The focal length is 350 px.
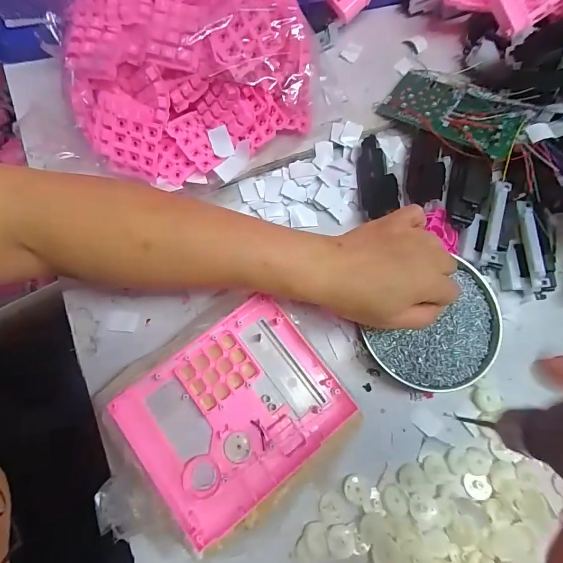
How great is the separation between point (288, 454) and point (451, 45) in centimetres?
51.7

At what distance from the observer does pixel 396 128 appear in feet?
1.341

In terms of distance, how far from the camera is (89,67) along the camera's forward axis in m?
0.308

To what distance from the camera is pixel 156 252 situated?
0.805 ft

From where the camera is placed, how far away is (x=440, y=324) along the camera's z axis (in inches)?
13.17

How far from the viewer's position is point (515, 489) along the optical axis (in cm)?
31.6

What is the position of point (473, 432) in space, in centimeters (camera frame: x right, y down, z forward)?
(18.1, 14.2, 33.6)

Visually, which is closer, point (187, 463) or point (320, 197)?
point (187, 463)

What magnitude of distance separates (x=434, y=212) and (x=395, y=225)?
0.375 feet

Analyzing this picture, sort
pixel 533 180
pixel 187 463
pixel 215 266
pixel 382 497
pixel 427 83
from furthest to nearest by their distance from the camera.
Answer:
pixel 427 83 > pixel 533 180 > pixel 382 497 > pixel 187 463 > pixel 215 266

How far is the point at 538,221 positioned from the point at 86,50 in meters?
0.466

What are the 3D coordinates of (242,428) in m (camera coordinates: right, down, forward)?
(-0.033, 0.124, 0.295)

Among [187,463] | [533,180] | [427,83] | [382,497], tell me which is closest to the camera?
[187,463]

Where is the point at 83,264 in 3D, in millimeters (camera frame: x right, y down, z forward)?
(-139, -12, 240)

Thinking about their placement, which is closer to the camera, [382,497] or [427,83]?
[382,497]

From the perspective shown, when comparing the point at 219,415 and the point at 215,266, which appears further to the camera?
the point at 219,415

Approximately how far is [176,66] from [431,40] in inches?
13.08

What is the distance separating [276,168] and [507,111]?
24.8cm

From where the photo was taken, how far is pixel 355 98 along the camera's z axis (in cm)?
41.5

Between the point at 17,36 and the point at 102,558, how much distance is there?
2.358 ft

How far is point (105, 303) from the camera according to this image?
34.4cm

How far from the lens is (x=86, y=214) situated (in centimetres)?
23.0

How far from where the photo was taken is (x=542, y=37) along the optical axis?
1.324 feet
